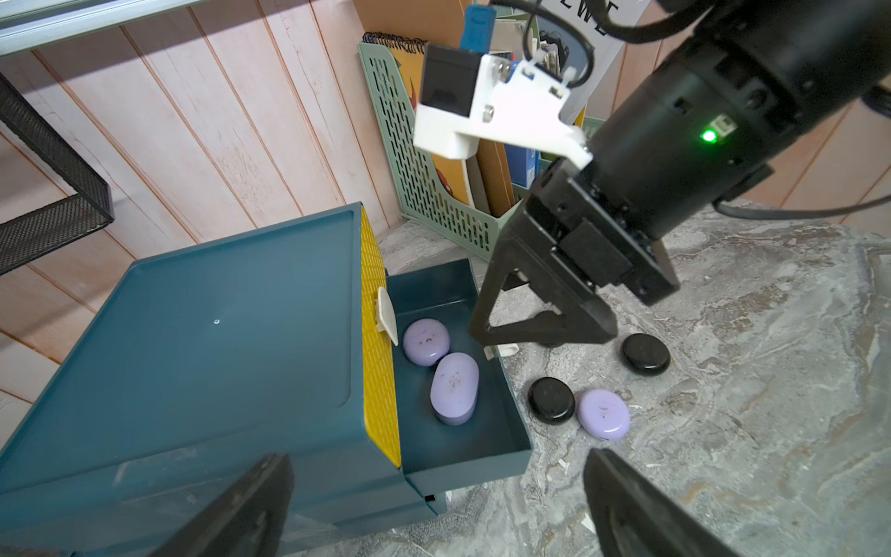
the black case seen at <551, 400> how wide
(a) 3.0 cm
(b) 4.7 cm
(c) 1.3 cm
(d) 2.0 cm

(b)

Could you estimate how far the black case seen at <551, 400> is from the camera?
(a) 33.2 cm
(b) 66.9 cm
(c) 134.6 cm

(a)

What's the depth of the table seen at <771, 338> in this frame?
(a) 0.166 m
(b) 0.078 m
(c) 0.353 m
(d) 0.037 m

(c)

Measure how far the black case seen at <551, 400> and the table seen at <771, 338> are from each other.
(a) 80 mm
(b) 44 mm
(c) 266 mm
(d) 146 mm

(c)

